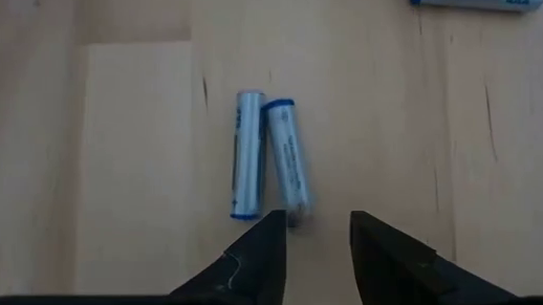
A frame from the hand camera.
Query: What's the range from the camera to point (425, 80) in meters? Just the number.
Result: 0.121
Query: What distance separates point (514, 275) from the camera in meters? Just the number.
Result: 0.109
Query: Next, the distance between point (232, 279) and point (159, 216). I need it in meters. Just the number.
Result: 0.067
